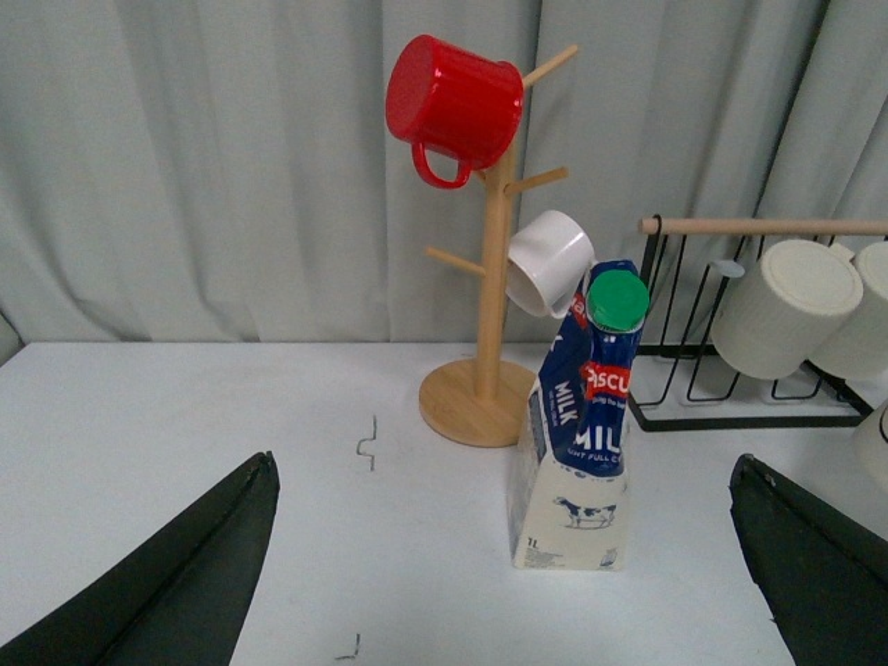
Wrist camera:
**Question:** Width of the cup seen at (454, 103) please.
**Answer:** 8.8 centimeters

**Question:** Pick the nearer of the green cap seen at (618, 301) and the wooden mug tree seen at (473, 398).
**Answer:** The green cap

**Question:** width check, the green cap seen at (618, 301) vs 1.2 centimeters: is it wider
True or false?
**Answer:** True

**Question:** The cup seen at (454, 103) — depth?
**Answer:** 33.9 centimeters

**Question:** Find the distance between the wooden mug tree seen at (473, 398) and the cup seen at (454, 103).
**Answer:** 26.8 centimeters

